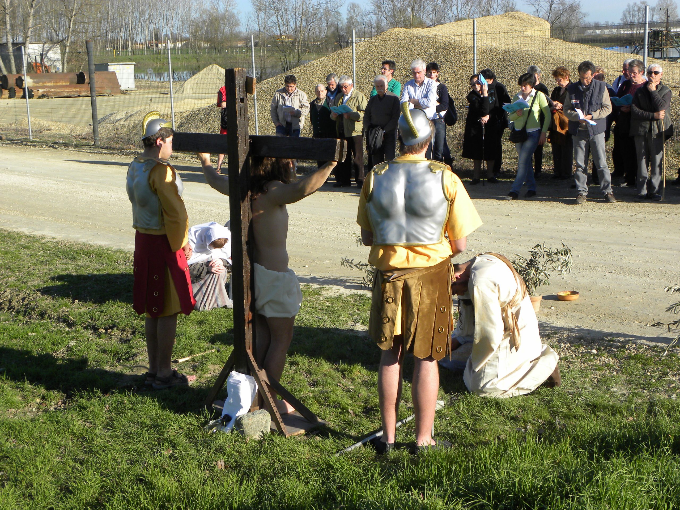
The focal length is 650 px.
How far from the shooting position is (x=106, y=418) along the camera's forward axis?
418cm

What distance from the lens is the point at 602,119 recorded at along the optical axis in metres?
10.1

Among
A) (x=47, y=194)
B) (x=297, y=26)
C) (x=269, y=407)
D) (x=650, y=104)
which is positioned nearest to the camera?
(x=269, y=407)

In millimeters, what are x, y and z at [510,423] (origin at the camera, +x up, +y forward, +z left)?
(-1034, 4023, -1049)

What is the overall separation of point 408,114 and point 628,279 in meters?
4.39

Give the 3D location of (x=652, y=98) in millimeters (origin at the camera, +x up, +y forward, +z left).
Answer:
(2329, 9773, -4664)

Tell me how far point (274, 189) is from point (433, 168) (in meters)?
0.99

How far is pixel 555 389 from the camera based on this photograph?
4418 millimetres

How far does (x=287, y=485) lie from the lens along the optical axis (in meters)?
3.24

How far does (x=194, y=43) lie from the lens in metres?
58.1

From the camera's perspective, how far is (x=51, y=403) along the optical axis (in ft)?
14.8

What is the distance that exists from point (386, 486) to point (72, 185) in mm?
12206

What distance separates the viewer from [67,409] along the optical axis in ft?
14.4

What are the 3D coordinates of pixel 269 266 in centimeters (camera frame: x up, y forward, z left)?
(-7, 397, 43)

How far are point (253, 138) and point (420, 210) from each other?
115 centimetres

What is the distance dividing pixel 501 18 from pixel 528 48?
1026 cm

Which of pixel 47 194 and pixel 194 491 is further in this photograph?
pixel 47 194

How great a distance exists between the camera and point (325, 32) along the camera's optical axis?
36.5 metres

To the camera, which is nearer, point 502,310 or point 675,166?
point 502,310

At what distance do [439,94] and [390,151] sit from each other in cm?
135

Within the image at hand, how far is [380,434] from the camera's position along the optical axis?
378cm

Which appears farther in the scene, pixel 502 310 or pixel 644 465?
pixel 502 310

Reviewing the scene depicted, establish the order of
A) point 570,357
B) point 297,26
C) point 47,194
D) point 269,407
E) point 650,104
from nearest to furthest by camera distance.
point 269,407 < point 570,357 < point 650,104 < point 47,194 < point 297,26
